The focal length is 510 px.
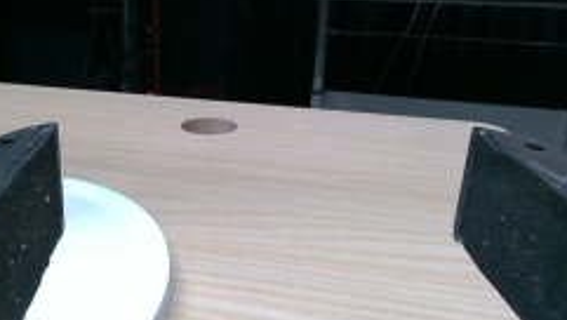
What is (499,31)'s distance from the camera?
5.776 feet

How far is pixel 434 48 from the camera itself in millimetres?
1798

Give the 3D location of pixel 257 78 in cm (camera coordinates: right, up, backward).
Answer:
(-9.9, 30.1, -188.3)

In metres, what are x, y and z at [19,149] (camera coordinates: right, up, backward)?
(-0.045, 0.002, -0.082)

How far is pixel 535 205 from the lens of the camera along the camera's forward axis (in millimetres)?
87

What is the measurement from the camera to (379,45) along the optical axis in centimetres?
180.5

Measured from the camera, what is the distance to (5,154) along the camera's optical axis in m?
0.08

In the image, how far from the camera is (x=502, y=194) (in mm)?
95

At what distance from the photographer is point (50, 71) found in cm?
129.2

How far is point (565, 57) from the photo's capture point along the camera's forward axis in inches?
70.22

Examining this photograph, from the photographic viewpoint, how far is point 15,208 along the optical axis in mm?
75

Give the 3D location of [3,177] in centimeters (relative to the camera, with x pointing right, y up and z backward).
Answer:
(-4.2, -0.3, -7.3)
